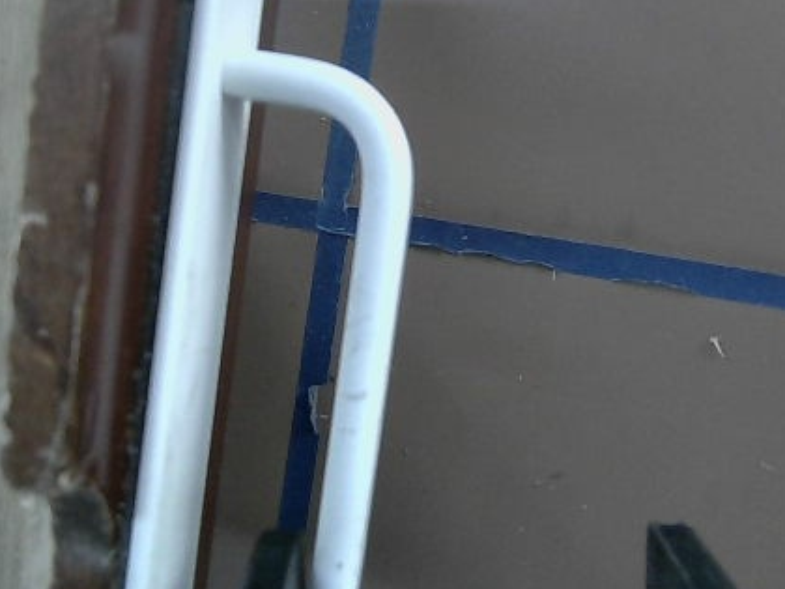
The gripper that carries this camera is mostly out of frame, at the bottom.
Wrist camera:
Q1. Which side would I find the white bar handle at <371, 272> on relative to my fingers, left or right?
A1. left

